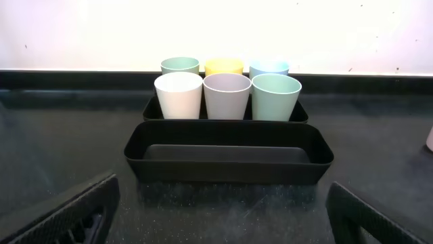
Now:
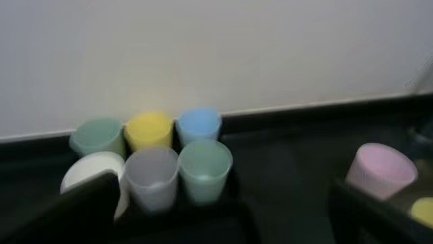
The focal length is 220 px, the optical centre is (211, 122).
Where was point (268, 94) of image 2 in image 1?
[337, 54]
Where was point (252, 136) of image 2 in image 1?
[317, 98]
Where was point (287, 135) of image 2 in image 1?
[354, 101]
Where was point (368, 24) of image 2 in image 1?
out of view
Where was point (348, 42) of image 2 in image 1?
out of view
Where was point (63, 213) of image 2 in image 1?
on the gripper
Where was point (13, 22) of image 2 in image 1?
out of view
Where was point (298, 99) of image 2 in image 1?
[369, 65]
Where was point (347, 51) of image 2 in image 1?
out of view
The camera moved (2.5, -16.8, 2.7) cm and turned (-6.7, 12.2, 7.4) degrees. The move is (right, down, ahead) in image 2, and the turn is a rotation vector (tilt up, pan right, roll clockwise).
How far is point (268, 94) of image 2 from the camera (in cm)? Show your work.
In image 1: (337, 54)
Lens distortion: small
Without the rotation = (337, 54) rotated by (6.7, -12.2, -7.4) degrees = (274, 20)
Parallax in y = 20 - 94 = -74 px
Pixels from centre = 20 - 122 = -102 px
Depth = (focal length · move down - pixels from centre · move ahead) / parallax = (220 · (-16.8) - (-102) · 2.7) / (-74) = (-3696 - (-275.4)) / (-74) = -3420.6 / (-74) = 46.2 cm
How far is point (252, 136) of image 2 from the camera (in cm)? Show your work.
In image 1: (317, 98)
Lens distortion: small
Without the rotation = (317, 98) rotated by (6.7, -12.2, -7.4) degrees = (260, 64)
Parallax in y = 64 - 136 = -72 px
Pixels from centre = 64 - 122 = -58 px
Depth = (focal length · move down - pixels from centre · move ahead) / parallax = (220 · (-16.8) - (-58) · 2.7) / (-72) = (-3696 - (-156.6)) / (-72) = -3539.4 / (-72) = 49.2 cm
